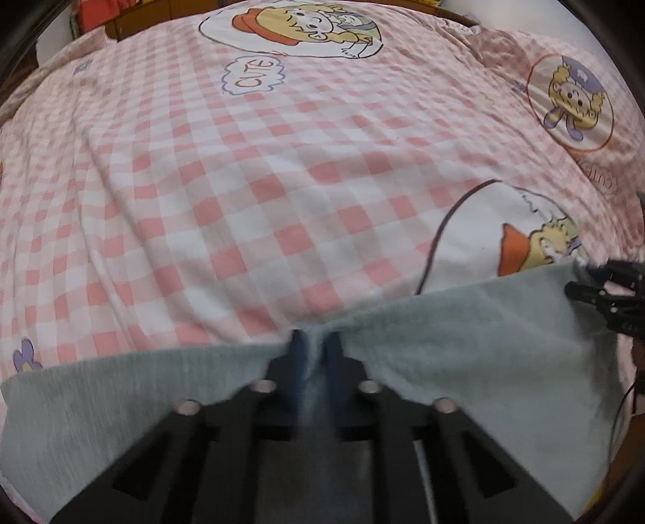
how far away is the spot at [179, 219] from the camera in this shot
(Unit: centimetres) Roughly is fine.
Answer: The depth is 13 cm.
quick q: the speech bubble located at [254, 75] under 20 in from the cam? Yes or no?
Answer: Yes.
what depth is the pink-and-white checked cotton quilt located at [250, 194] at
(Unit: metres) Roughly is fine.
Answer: Maybe 0.13 m.
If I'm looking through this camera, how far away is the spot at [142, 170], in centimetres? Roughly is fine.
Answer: The camera is 13 cm from the spot at [142, 170].
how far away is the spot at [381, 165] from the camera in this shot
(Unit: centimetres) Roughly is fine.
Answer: 15 cm.
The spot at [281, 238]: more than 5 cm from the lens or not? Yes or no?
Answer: Yes.
